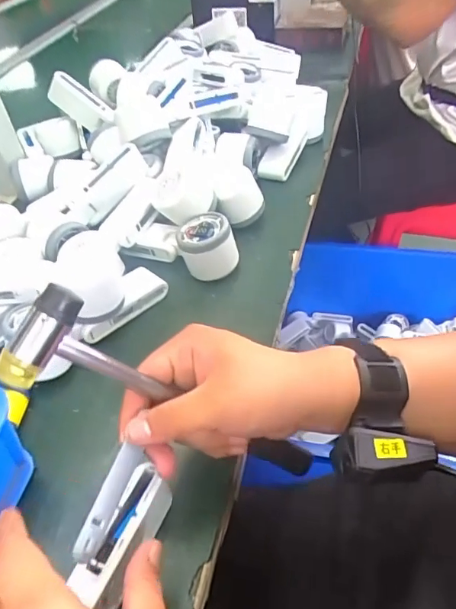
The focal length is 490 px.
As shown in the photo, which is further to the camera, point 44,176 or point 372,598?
point 44,176

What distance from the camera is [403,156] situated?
1167 mm

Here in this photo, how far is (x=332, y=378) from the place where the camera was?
329 millimetres

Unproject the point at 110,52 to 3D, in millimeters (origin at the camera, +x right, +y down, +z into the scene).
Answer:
(-285, -610, 1177)

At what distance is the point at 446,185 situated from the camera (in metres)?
1.285

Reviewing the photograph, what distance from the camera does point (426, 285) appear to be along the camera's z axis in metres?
1.139

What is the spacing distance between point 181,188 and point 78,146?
272mm

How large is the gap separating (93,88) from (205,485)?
59.9 cm

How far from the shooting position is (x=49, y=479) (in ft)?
1.271

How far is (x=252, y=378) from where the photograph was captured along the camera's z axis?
1.017 ft

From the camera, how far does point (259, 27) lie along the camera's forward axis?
947 mm

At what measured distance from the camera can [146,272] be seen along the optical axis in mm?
518

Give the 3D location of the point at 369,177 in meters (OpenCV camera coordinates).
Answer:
(0.358, -0.322, 1.231)

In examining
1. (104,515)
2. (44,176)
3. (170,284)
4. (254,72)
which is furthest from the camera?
(254,72)

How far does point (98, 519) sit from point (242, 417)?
104 mm

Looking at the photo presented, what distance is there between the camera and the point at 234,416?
0.985 ft

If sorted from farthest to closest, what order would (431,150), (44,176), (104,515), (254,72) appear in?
(431,150) → (254,72) → (44,176) → (104,515)

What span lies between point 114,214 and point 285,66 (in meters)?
0.481

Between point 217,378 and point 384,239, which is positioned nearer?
point 217,378

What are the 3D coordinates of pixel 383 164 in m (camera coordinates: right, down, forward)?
(0.383, -0.343, 1.192)

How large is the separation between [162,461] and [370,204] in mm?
1160

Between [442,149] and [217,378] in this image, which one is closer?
[217,378]

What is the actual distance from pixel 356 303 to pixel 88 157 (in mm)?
784
